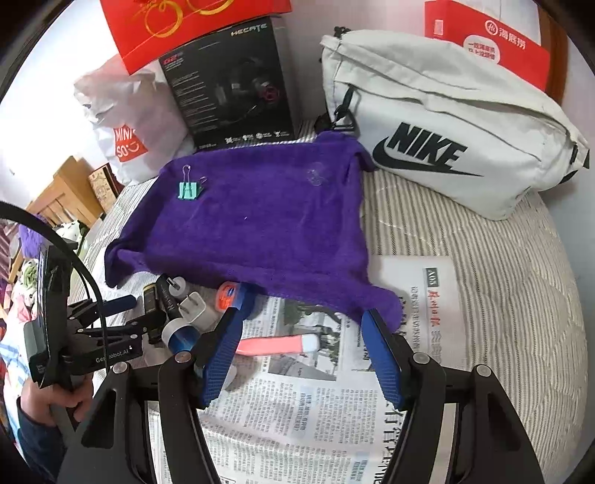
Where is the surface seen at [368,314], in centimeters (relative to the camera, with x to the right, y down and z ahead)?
(3.3, 3.0, 10.7)

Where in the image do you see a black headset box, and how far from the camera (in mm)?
[234, 82], 282 mm

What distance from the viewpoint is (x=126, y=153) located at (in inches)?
12.29

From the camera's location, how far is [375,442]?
5.03 inches

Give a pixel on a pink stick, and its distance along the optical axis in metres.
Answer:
[279,344], 0.184 metres

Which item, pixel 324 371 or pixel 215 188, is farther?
pixel 215 188

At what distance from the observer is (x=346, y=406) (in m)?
0.15

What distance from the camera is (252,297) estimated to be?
212 millimetres

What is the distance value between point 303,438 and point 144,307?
0.746 ft

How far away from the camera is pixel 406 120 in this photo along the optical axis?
20.8 cm

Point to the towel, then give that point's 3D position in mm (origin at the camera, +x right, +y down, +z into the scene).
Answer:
[260, 220], at (-51, -40, 273)

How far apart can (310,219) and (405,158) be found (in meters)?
0.14

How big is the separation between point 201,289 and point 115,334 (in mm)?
112

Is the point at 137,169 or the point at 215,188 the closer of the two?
the point at 215,188

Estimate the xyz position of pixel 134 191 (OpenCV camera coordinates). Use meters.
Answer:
(-0.382, -0.140, 0.401)

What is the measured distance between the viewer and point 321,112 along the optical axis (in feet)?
1.33

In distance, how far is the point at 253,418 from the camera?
156 millimetres

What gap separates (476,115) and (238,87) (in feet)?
1.12

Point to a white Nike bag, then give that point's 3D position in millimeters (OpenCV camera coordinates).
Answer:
(446,123), at (157, -141, 183)

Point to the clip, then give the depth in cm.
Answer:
(189, 190), 31.7 cm

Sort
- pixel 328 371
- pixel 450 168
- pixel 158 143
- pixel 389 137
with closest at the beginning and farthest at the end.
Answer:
pixel 328 371 < pixel 450 168 < pixel 389 137 < pixel 158 143

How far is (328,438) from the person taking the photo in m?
0.14
